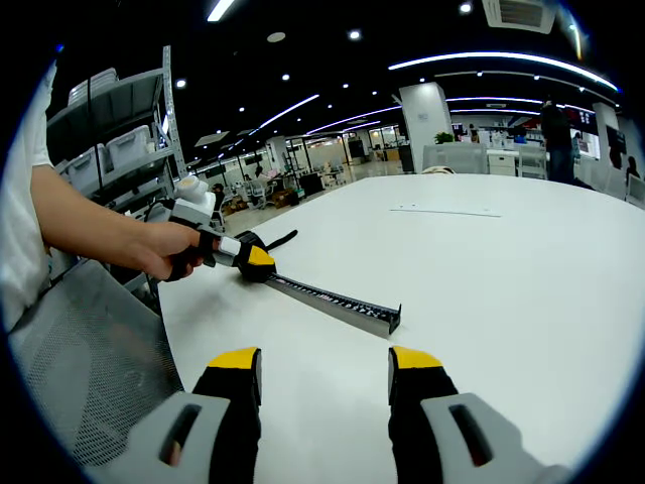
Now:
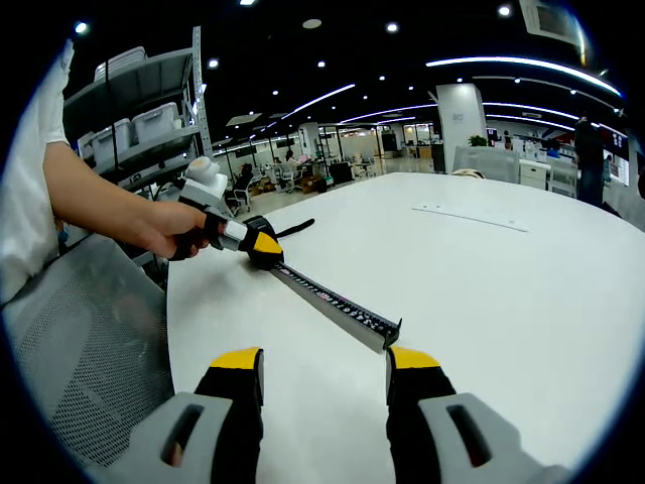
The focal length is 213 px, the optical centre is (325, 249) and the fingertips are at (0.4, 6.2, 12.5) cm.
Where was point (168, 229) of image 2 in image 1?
[164, 249]
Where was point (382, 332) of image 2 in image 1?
[386, 318]
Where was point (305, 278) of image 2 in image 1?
[302, 284]
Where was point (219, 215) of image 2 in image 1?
[212, 232]
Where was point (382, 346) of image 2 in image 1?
[387, 331]
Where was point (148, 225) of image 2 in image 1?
[144, 247]
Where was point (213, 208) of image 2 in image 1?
[205, 225]
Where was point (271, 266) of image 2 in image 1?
[265, 278]
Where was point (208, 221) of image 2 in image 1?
[202, 239]
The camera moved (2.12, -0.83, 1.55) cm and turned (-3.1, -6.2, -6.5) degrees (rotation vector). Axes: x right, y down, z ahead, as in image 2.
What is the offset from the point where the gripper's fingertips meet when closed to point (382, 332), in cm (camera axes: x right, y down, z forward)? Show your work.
In image 1: (386, 318)
Lens distortion: too large to triangulate
Depth by eye ~ 17.4 cm
Right of the camera ~ 5.0 cm
Down from the camera ~ 7.3 cm
Offset = (right, down, depth) - fingertips = (5.0, 7.3, 17.4) - (0.4, 6.2, 12.5) = (4.6, 1.1, 4.9) cm
Would closing now pinch that exact spot? no
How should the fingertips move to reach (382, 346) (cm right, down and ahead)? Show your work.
In image 1: (387, 331)
Lens distortion: small
Without the rotation = (387, 331) rotated by (3.1, 6.2, 6.5) degrees = (402, 329)
Parallax in x = 402 - 382 = 20 px
Pixels from centre = 402 - 325 = 77 px
Depth = (focal length * move right - pixels from centre * move ahead) / parallax = (213 * 2.12 - 77 * 1.55) / 20 = (451.56 - 119.35) / 20 = 332.21 / 20 = 16.6 cm
Right of the camera ~ 4.9 cm
Down from the camera ~ 8.4 cm
Offset = (right, down, depth) - fingertips = (4.9, 8.4, 16.6) - (0.4, 6.2, 12.5) = (4.5, 2.2, 4.1) cm
Would closing now pinch that exact spot? no
